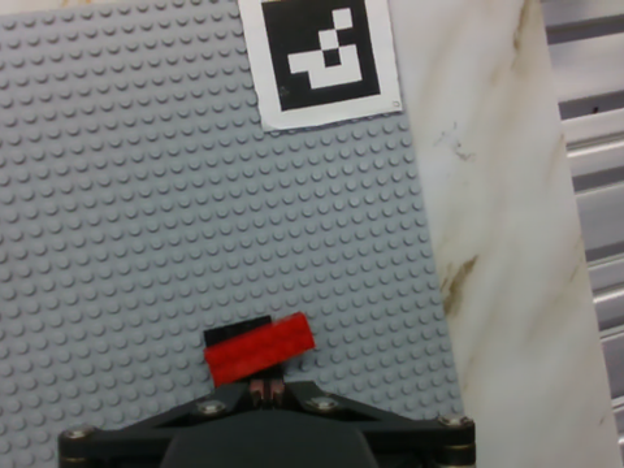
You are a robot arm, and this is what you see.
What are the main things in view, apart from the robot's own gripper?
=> Red brick, black brick, grey studded baseplate, black-and-white marker, marbled surface, metal slats
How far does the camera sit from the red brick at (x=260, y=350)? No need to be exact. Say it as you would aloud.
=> Twenty-six centimetres
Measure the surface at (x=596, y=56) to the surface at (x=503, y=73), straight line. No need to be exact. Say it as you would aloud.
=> Six centimetres
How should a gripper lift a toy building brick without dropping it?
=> Grip it squarely by two opposite sides and lift it straight up.
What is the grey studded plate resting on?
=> A white marbled surface
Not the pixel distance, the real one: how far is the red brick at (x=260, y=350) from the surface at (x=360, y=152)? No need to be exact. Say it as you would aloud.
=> Eleven centimetres
